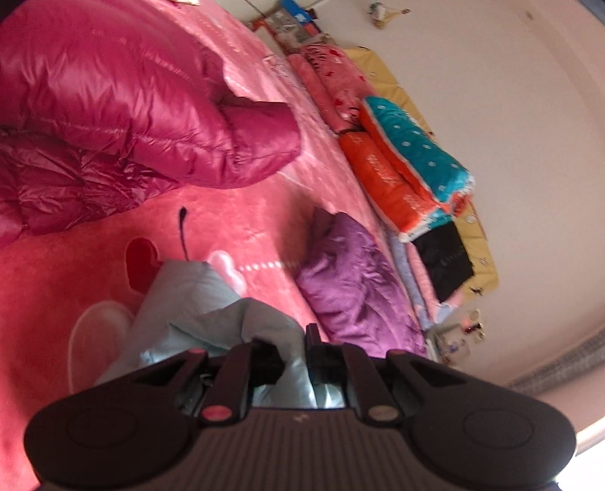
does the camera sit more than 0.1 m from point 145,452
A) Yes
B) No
B)
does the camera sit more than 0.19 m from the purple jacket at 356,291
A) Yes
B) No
A)
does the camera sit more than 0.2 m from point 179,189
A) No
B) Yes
B)
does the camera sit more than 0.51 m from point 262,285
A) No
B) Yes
A)
